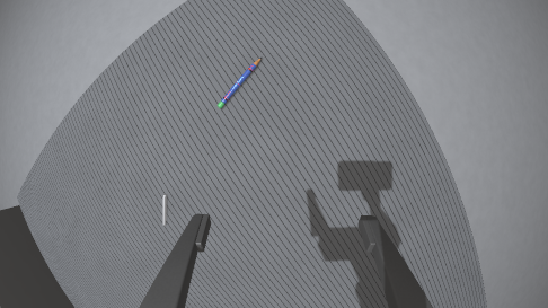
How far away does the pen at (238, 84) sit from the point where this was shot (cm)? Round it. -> about 32 centimetres
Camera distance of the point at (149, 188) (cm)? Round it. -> about 33 centimetres
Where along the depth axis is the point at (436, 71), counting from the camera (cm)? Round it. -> about 94 centimetres
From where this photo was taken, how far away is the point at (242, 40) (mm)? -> about 322 millimetres
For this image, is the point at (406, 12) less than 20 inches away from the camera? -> nope
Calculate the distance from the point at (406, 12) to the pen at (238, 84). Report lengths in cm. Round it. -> about 115 centimetres
